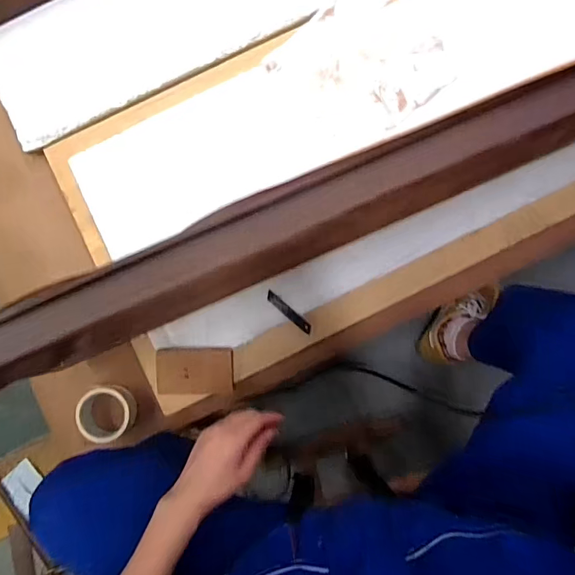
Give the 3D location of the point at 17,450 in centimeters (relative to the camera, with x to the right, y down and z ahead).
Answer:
(-64.4, 38.8, 96.1)

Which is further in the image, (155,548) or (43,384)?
(43,384)

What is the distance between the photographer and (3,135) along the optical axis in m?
0.795

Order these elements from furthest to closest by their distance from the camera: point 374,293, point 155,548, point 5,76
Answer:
1. point 5,76
2. point 374,293
3. point 155,548

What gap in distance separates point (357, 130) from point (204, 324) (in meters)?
0.452

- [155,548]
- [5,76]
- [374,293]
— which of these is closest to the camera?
[155,548]

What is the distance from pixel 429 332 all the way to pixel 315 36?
0.621 metres

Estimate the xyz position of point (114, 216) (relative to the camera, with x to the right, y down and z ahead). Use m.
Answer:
(-0.327, -0.135, 0.763)

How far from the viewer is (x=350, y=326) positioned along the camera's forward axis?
29.44 inches

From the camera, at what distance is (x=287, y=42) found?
2.448 feet

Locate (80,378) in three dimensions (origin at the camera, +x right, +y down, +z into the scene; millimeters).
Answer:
(-413, 182, 805)

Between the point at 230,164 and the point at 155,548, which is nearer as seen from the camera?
the point at 155,548

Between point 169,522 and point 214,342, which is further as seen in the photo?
point 214,342

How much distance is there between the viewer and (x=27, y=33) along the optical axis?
31.57 inches

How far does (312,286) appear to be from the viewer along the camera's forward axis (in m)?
0.715

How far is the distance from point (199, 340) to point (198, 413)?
0.159 m

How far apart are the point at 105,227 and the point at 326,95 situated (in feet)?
1.571

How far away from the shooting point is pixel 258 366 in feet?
2.396

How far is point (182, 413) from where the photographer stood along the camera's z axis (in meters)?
0.765

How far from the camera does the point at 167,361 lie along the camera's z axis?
717 millimetres

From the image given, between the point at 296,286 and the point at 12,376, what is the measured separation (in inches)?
17.01

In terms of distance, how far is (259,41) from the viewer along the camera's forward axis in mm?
761

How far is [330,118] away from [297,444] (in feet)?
2.200
